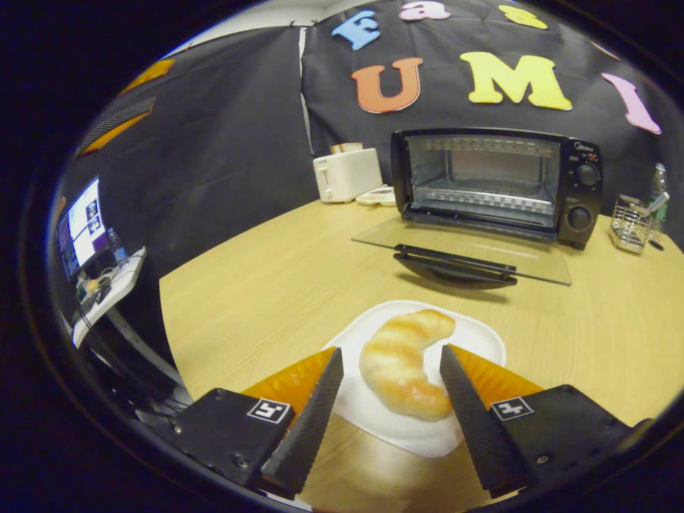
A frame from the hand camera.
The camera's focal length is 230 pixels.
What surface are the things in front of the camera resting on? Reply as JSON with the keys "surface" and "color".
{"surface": "table", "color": "light wood"}

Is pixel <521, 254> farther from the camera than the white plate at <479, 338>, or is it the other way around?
pixel <521, 254>

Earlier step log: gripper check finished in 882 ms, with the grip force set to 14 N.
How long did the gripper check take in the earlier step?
The gripper check took 882 ms.

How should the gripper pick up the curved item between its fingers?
Close the fingers gently around its sides so it isn't squashed, and lift it straight up.

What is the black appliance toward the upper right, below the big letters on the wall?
It is a toaster oven with its glass door open.

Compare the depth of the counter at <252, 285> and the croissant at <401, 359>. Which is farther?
counter

